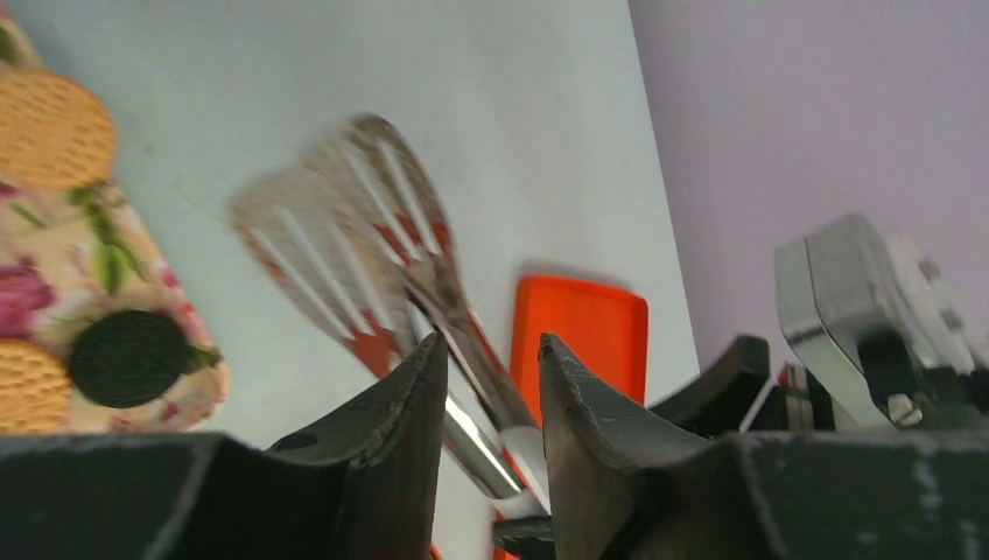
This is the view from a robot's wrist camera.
- From the middle of the image, which direction, left or right, should a sideways sweep go so that it reaches the border having never met the black cookie?
- Right.
- If this photo were cropped to just its left half, would most of the black cookie survive the crop?
- Yes.
